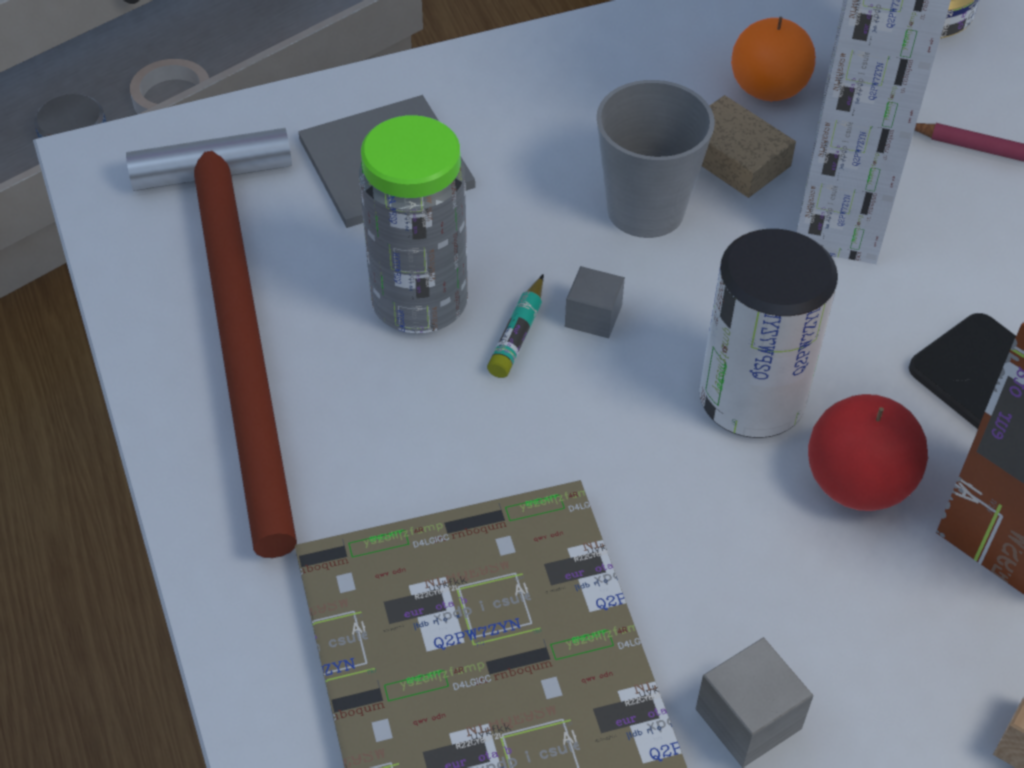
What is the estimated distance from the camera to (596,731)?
0.812 metres

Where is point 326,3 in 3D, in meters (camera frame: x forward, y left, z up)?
(2.117, 0.253, 0.519)

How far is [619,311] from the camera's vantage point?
1006 mm

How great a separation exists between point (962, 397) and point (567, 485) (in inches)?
10.05

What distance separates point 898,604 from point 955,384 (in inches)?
6.39

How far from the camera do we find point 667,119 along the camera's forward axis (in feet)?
3.411

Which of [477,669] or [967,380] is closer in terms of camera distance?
[477,669]

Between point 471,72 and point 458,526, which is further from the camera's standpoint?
point 471,72

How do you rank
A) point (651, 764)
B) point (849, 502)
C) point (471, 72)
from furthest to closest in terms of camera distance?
point (471, 72) > point (849, 502) > point (651, 764)

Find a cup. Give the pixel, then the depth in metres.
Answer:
(654, 131), 1.049 metres

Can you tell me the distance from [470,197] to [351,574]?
0.317 m

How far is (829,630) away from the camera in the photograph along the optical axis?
0.865 meters

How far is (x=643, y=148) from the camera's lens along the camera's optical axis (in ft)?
3.473

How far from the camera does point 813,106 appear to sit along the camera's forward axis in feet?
3.716

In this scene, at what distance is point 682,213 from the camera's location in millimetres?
1045

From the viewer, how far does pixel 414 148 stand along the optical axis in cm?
90.4

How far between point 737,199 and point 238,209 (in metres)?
0.344

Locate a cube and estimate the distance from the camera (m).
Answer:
(594, 302), 0.974 m

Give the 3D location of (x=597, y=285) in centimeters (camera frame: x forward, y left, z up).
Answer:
(98.3, -5.4, 6.2)
